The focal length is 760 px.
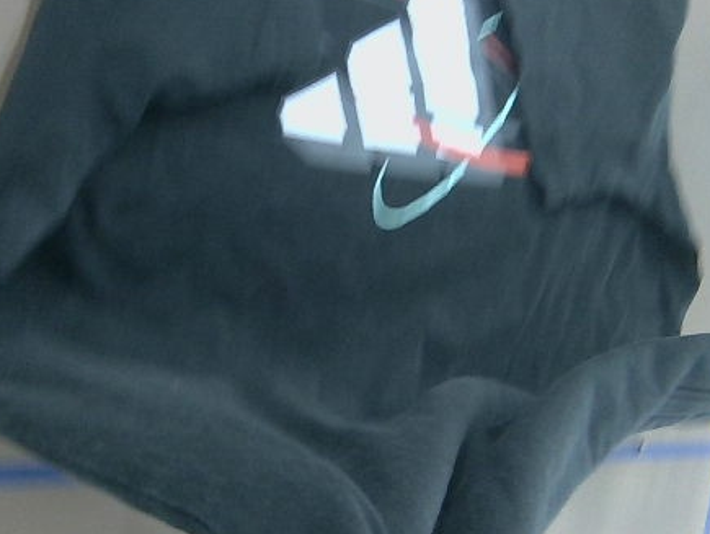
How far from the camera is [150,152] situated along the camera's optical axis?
0.363 meters

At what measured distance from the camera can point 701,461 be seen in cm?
67.3

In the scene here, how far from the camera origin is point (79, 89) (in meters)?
0.339

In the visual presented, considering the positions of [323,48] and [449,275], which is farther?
[449,275]

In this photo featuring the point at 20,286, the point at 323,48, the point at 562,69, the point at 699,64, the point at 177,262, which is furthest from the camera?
the point at 699,64

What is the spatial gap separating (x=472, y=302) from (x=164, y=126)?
0.228 metres

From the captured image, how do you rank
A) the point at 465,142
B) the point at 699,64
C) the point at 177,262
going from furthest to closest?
the point at 699,64 > the point at 465,142 > the point at 177,262

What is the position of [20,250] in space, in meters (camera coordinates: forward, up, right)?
(0.333, 0.007, -0.150)

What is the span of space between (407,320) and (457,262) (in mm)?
51

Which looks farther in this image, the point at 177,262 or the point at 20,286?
the point at 177,262

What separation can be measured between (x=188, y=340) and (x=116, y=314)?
3.9cm

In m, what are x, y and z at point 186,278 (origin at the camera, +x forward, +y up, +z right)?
(0.384, -0.006, -0.086)

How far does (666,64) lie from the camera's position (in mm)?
567

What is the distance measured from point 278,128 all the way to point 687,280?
15.12 inches

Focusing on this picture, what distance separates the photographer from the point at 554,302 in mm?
530

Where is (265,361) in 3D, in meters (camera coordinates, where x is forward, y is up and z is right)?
(0.409, -0.051, -0.049)

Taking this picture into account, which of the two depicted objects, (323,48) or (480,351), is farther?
(480,351)

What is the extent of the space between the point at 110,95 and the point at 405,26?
17.6 cm

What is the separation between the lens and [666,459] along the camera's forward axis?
64.5cm

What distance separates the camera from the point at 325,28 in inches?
16.00

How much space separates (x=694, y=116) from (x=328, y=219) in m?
0.336

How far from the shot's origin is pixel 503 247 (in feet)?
1.640

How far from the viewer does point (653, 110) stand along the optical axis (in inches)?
22.33
